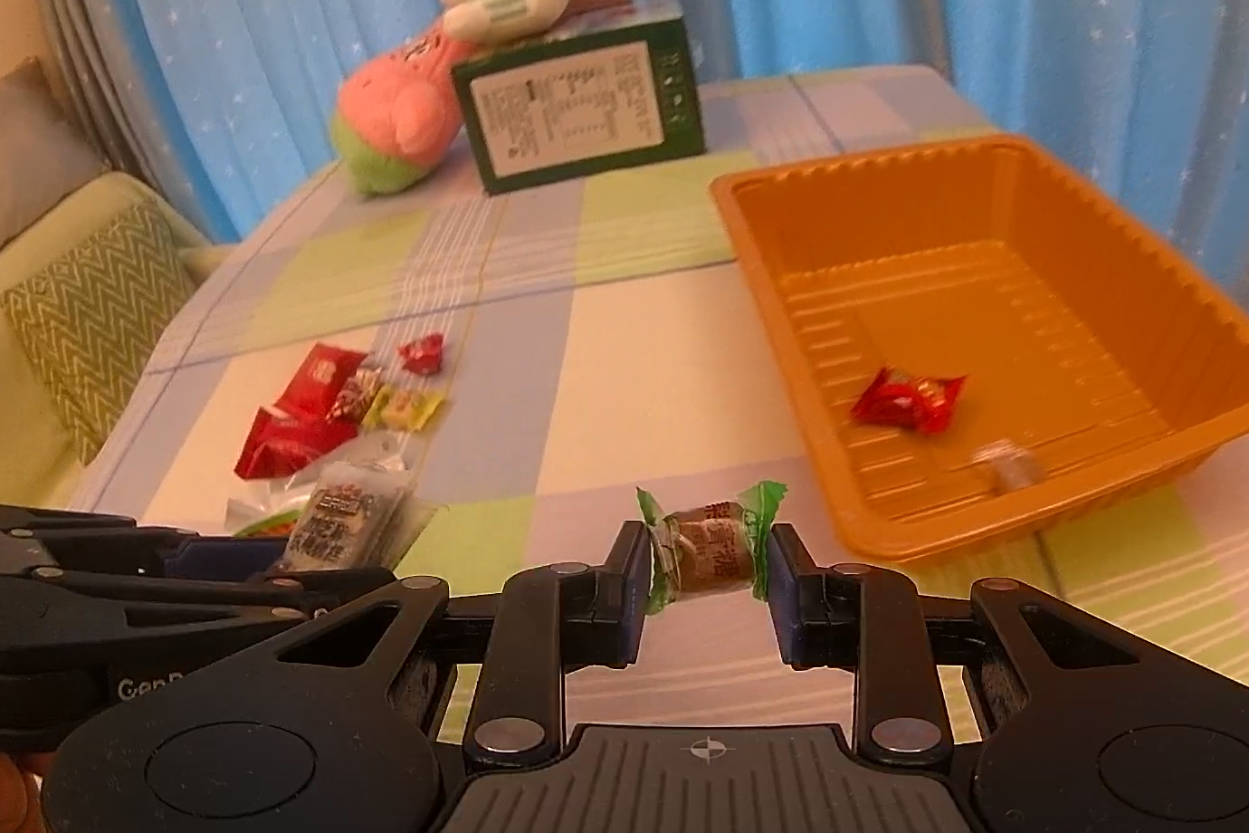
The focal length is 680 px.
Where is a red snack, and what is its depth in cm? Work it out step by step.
Pixel: (897, 398)
Endpoints: (862, 394), (954, 406)
Apparent size = sqrt((954 - 862)^2 + (406 - 394)^2) = 93 px
True size: about 4.3 cm
Depth = focal length * true size / apparent size = 680 * 4.3 / 93 = 31.4 cm
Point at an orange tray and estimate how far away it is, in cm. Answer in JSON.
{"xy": [977, 259], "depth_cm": 39.8}
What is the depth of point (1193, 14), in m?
0.603
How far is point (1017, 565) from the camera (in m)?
0.241
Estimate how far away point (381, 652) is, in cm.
6.8
